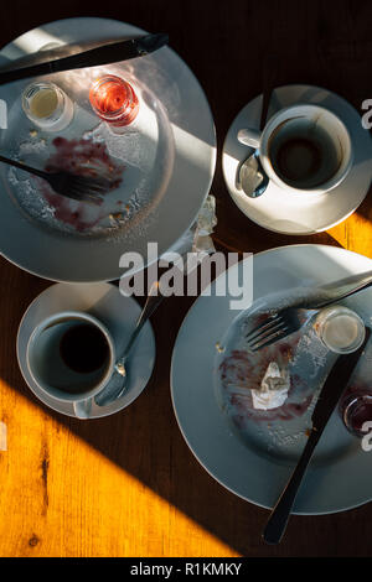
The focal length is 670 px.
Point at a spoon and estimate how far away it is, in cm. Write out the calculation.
Position in the image: (252, 162)
Endpoints: (249, 197), (272, 55)
Size in the image = √((272 − 249)² + (197 − 55)²) = 144 px
Actual size ≈ 13.9 cm
Depth = focal length × actual size / size in the image = 670 × 13.9 / 144 = 64.7 cm
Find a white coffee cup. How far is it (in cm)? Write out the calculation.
Position in the image: (303, 149)
Endpoints: (239, 131), (351, 162)
Size in the image = √((351 − 239)² + (162 − 131)²) = 116 px
Actual size ≈ 11.1 cm
Depth = focal length × actual size / size in the image = 670 × 11.1 / 116 = 64.1 cm
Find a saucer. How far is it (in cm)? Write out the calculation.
Position in the image: (108, 316)
Endpoints: (36, 297), (149, 377)
Size in the image = √((149 − 36)² + (377 − 297)²) = 138 px
Actual size ≈ 13.8 cm
Depth = focal length × actual size / size in the image = 670 × 13.8 / 138 = 67.0 cm
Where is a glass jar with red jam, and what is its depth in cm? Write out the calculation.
Position in the image: (114, 100)
Endpoints: (97, 79), (130, 123)
Size in the image = √((130 − 97)² + (123 − 79)²) = 55 px
Actual size ≈ 5.3 cm
Depth = focal length × actual size / size in the image = 670 × 5.3 / 55 = 64.6 cm
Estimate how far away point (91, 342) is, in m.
0.675
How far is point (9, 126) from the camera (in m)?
0.661
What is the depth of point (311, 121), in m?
0.630
